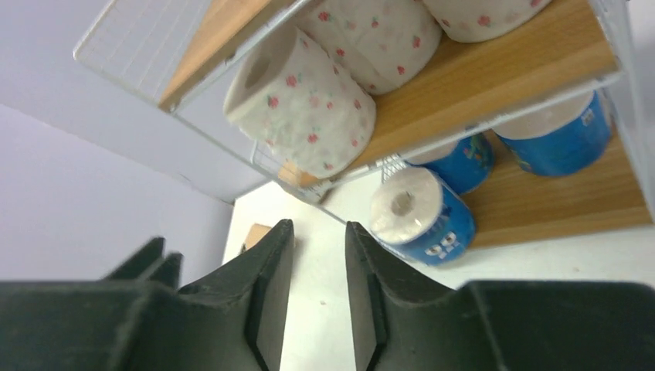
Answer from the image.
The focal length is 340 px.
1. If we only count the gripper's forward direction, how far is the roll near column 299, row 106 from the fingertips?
~15.3cm
